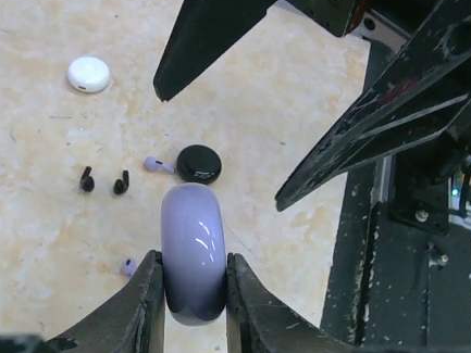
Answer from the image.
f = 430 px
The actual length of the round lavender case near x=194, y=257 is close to 4.5 centimeters.
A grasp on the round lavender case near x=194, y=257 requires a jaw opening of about 1.9 centimeters.
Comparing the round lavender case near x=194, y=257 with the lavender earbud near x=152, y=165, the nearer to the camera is the round lavender case.
